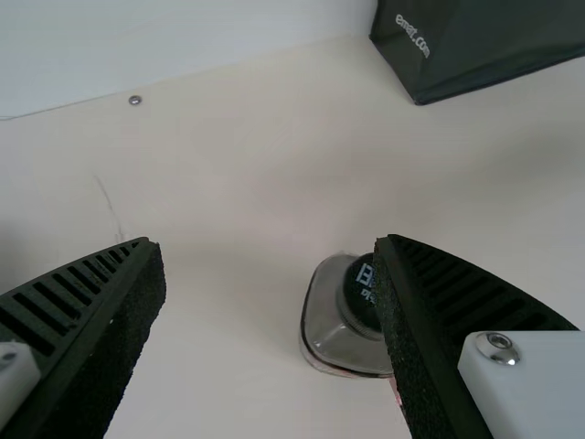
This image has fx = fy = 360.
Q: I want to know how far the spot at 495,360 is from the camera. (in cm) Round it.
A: 6 cm
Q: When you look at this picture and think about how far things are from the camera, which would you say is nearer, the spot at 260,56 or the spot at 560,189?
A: the spot at 560,189
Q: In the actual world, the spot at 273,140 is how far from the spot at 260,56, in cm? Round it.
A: 13 cm
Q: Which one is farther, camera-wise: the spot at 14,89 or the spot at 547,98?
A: the spot at 547,98
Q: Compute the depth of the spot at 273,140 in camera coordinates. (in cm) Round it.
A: 40 cm
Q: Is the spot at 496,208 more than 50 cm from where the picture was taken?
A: no
